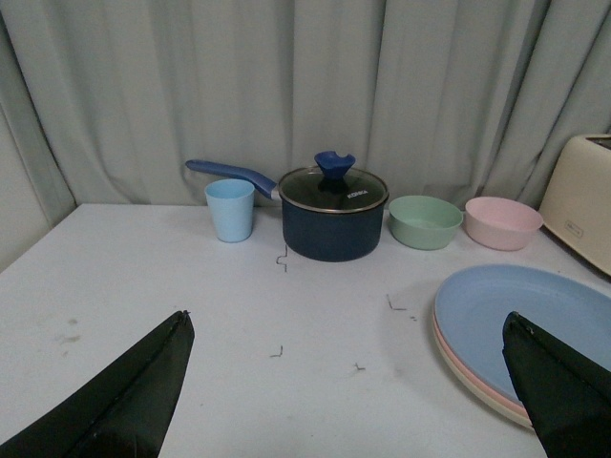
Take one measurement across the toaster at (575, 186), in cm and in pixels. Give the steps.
True size ≈ 18.2 cm
Opposite edges: (575, 136), (575, 251)
Size in the image = 251 - 136 = 115 px
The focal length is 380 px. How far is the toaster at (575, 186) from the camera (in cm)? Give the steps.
Depth = focal length * true size / size in the image = 380 * 18.2 / 115 = 60.1 cm
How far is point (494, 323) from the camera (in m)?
0.447
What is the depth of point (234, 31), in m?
0.526
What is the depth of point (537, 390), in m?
0.086
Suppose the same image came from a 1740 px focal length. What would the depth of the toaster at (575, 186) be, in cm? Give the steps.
Depth = focal length * true size / size in the image = 1740 * 18.2 / 115 = 275.4 cm
